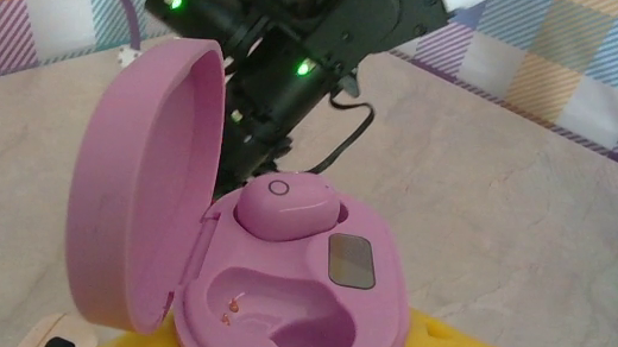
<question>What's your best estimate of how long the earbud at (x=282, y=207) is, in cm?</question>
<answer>2.1 centimeters</answer>
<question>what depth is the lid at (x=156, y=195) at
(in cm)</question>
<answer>8.6 centimeters</answer>
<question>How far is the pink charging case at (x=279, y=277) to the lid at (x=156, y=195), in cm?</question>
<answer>2.7 centimeters</answer>
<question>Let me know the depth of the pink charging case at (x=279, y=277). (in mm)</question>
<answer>83 millimeters</answer>
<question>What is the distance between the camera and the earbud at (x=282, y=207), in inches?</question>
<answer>3.6 inches</answer>
